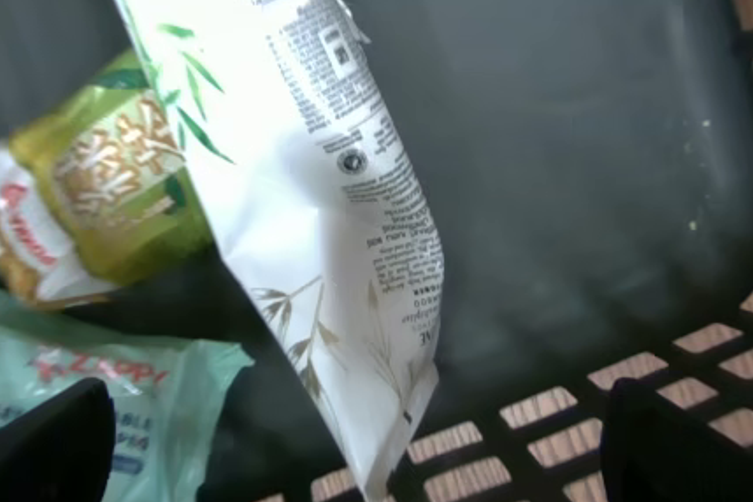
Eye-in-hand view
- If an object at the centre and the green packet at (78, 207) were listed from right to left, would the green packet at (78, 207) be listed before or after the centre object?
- After.
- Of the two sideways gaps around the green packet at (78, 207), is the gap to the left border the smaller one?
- Yes.
